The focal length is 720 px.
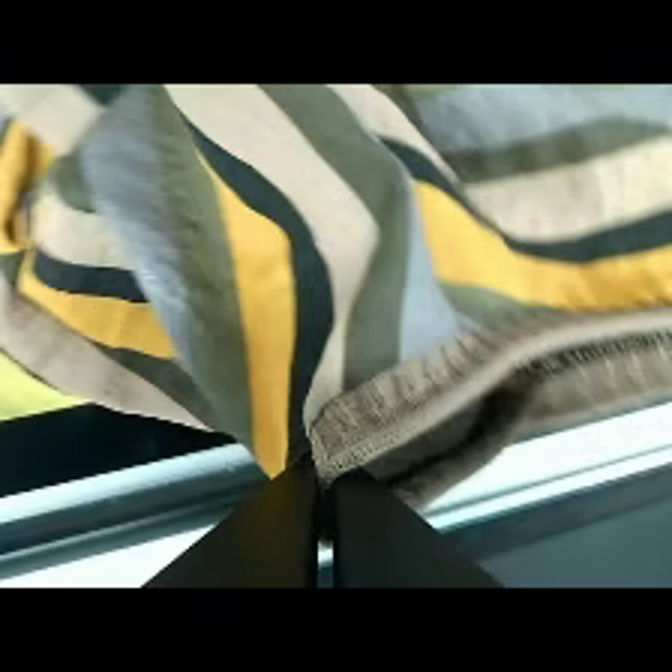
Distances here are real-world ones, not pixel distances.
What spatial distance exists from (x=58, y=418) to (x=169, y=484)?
2.69 inches

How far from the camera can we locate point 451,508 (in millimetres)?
438

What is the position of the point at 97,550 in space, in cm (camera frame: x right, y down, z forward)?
(-11.3, 10.6, 37.8)

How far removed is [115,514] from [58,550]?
0.033m

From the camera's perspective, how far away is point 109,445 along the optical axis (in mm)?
362

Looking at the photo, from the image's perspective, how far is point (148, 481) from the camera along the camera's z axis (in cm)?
37.5

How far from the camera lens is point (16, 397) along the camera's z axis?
33.2cm

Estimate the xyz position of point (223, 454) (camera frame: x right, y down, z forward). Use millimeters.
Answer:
(-48, 57, 384)

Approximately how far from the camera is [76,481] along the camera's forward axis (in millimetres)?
363

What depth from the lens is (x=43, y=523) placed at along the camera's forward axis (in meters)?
0.364

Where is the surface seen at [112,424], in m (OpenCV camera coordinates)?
(-0.100, 0.038, 0.358)

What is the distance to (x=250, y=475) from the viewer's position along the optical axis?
1.287 ft

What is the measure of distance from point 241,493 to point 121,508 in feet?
0.208

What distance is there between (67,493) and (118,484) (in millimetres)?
25

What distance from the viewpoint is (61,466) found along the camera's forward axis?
35.7cm

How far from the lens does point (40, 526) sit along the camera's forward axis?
0.363 meters

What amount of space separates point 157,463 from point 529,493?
23.1 centimetres
